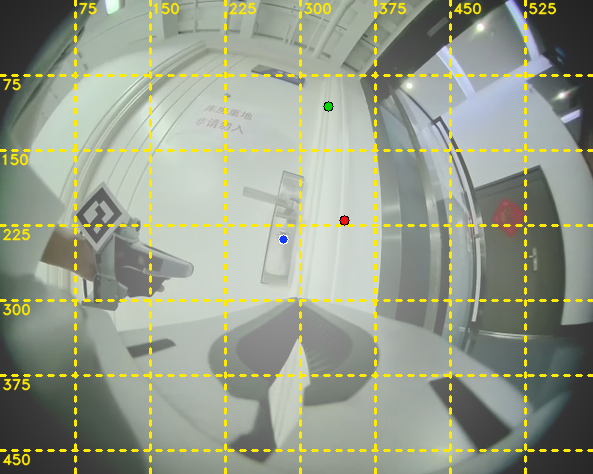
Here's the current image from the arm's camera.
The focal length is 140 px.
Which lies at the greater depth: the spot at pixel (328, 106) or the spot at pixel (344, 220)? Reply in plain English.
Between the spot at pixel (328, 106) and the spot at pixel (344, 220), the greater distance from the camera belongs to the spot at pixel (328, 106).
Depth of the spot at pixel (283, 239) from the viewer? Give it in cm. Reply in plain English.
The spot at pixel (283, 239) appears at a camera distance of 37.3 cm.
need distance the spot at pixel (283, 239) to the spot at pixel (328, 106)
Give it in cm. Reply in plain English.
The spot at pixel (283, 239) and the spot at pixel (328, 106) sit about 64.9 cm from each other.
